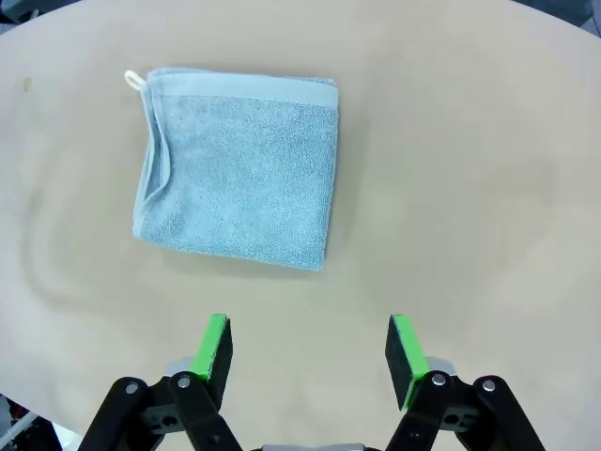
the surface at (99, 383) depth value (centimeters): 35
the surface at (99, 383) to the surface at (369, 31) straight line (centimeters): 50
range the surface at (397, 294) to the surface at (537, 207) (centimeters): 17
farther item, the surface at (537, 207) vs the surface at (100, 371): surface at (100, 371)
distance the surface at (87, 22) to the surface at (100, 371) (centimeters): 42
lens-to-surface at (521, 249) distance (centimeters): 29
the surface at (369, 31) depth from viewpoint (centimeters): 27
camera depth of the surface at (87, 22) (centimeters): 28
